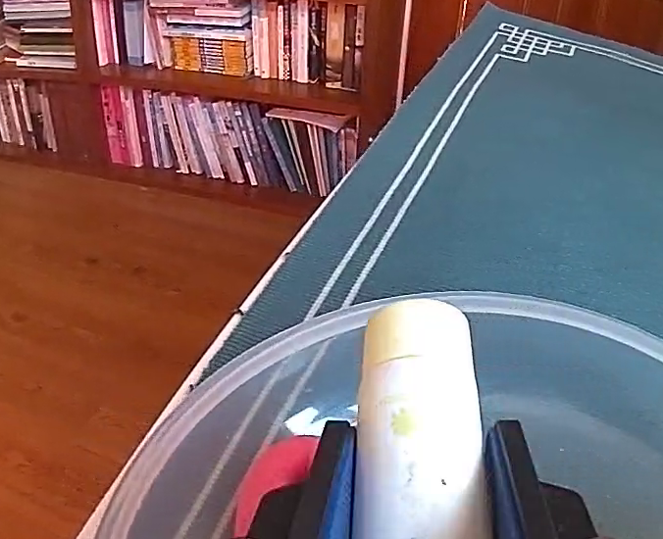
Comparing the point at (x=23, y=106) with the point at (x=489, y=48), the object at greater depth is the point at (x=23, y=106).
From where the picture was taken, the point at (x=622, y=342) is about 191 mm away.
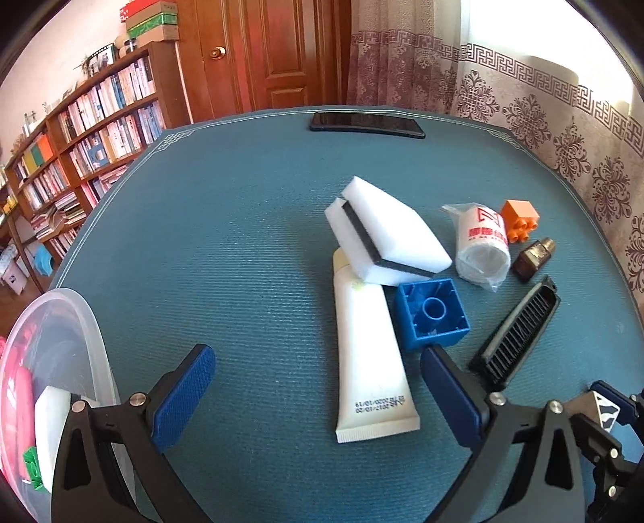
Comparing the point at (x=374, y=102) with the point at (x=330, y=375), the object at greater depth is the point at (x=374, y=102).
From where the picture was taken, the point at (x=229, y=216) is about 193 mm away.
